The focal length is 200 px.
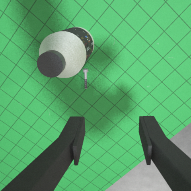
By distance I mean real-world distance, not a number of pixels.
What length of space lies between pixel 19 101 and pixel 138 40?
28.6 centimetres

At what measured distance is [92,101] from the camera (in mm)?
426

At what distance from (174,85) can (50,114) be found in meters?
0.276

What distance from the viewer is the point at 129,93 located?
1.345 ft

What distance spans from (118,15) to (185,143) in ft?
3.978

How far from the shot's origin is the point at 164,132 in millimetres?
436

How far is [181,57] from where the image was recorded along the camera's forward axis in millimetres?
369

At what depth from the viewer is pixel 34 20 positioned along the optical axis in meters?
0.374

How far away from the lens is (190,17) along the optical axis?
0.341m

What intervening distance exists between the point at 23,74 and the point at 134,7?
255 millimetres

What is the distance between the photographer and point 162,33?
1.169 feet

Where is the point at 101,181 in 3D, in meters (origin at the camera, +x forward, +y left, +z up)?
(0.513, -0.016, -0.225)

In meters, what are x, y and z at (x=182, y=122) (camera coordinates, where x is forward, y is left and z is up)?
(0.422, -0.192, -0.060)

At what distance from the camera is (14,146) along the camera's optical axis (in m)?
0.497

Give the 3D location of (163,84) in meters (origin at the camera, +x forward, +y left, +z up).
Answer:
(0.393, -0.140, 0.023)

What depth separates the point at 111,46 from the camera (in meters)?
0.376

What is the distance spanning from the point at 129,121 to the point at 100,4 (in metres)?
0.246
